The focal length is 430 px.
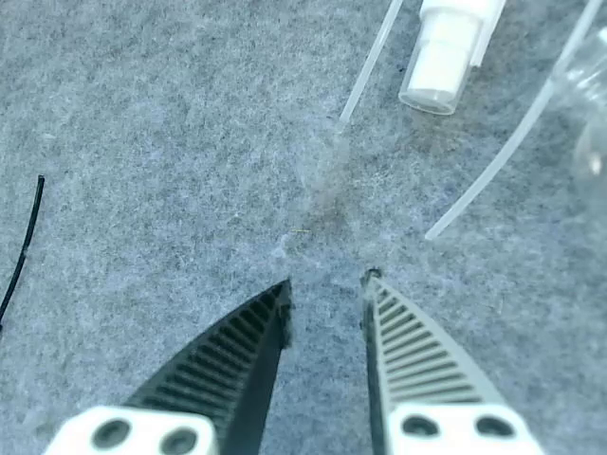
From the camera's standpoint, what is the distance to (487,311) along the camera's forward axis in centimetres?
12.5

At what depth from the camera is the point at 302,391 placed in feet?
0.474

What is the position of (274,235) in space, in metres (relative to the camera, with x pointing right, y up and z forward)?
(-0.010, -0.003, 0.152)

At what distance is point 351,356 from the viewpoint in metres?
0.139

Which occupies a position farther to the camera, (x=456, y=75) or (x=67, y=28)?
(x=67, y=28)

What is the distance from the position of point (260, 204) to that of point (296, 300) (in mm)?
37

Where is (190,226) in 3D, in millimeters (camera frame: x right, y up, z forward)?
(-44, 0, 166)

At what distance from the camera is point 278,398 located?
14.8cm

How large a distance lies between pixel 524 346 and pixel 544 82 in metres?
0.076

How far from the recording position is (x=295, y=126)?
15.3cm

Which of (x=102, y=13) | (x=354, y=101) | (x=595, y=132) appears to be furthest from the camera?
(x=102, y=13)

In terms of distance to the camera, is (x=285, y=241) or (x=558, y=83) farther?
(x=285, y=241)

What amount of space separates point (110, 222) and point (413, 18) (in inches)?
5.55

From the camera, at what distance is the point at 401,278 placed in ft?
0.443

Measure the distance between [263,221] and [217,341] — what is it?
59 mm

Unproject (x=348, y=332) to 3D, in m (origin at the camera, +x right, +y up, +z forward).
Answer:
(0.015, -0.035, 0.140)

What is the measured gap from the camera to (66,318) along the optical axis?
0.613ft

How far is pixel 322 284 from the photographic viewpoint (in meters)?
0.144

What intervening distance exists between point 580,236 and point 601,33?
0.189ft

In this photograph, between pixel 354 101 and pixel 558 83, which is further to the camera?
pixel 354 101

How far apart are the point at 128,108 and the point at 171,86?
23mm

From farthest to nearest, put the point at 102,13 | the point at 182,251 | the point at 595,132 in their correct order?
the point at 102,13, the point at 182,251, the point at 595,132

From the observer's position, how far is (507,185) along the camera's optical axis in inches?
4.96
